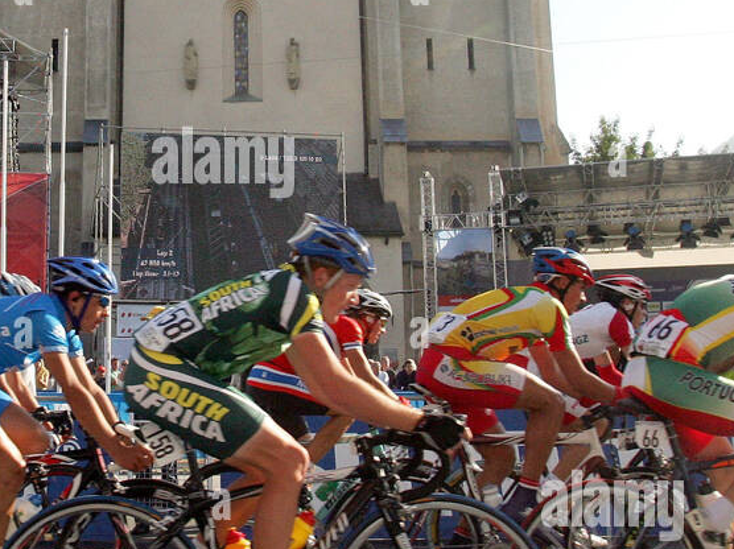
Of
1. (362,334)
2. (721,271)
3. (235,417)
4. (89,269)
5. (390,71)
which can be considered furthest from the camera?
(390,71)

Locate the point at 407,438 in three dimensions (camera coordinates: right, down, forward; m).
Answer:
(0.13, 0.58, 3.74)

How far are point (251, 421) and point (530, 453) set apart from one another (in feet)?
8.57

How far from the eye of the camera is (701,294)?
15.5ft

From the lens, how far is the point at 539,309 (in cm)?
571

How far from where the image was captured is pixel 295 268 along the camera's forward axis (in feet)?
12.5

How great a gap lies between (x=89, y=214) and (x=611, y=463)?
31.7 meters

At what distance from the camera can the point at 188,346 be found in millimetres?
3770

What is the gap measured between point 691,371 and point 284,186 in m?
27.4

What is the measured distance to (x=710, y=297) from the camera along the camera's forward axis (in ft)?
15.4

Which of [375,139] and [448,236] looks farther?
[375,139]

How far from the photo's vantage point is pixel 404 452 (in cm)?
563

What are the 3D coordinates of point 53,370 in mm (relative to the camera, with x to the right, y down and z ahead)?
(-1412, 434, 4522)

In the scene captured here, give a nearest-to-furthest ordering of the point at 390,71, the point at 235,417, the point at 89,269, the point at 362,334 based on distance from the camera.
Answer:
1. the point at 235,417
2. the point at 89,269
3. the point at 362,334
4. the point at 390,71

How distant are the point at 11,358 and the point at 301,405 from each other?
1454 millimetres

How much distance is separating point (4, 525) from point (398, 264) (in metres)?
30.9

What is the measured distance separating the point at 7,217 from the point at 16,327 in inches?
760

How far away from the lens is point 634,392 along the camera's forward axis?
459 cm

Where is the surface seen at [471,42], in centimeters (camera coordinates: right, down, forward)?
(382, -864, 3882)

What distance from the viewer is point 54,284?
15.8ft

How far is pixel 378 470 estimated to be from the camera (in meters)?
3.74

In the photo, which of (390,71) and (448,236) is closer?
(448,236)

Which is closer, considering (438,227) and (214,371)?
(214,371)
